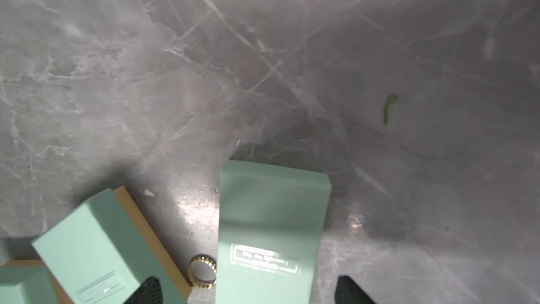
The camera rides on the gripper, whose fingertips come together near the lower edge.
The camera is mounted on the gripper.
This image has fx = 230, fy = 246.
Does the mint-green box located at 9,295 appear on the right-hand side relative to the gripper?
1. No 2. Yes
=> 1.
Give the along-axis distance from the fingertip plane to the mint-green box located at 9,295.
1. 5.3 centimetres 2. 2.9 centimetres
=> 2.
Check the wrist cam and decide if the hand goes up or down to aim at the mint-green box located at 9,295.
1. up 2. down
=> 2.
